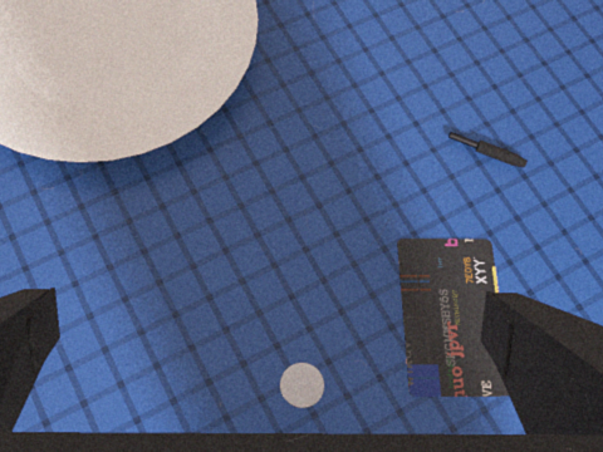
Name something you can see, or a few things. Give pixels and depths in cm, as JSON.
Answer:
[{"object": "card", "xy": [447, 317], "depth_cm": 35.5}, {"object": "plate", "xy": [88, 69], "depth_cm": 38.5}, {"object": "plug", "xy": [491, 151], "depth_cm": 38.8}, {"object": "coin", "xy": [302, 384], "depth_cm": 33.4}]

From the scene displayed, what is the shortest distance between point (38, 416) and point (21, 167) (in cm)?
13.6

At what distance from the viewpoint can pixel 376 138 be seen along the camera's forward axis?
39.1 cm

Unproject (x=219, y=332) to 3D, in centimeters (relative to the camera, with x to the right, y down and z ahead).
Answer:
(-4.3, 5.5, 34.1)

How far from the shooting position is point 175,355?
33.5 cm

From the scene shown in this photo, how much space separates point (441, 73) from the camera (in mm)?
412

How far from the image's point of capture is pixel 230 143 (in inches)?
15.00

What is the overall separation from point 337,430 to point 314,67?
0.700 ft

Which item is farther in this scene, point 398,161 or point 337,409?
point 398,161

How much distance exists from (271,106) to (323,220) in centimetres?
7.8

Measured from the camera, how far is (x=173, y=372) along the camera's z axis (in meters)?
0.332

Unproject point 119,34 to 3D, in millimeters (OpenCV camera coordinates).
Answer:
(-110, -116, 395)

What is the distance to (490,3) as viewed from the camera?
43.6 centimetres

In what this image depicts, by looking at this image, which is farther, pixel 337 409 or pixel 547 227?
pixel 547 227

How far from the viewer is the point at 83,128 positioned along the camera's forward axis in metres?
0.363

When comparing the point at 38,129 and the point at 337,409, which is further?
the point at 38,129

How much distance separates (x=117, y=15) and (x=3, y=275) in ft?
0.562

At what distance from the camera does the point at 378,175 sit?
38.3 cm
